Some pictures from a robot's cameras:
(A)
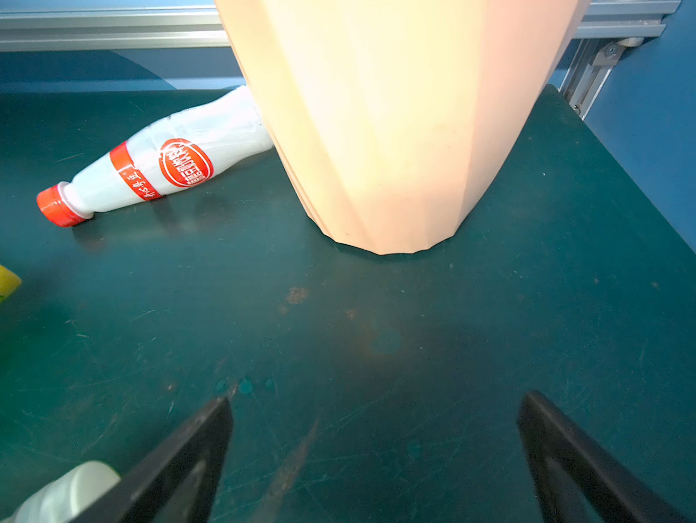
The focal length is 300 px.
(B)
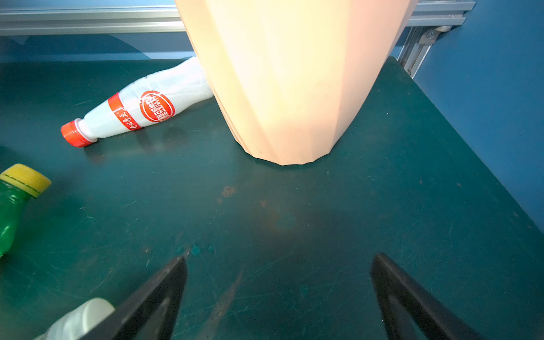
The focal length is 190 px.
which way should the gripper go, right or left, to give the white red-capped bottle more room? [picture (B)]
right

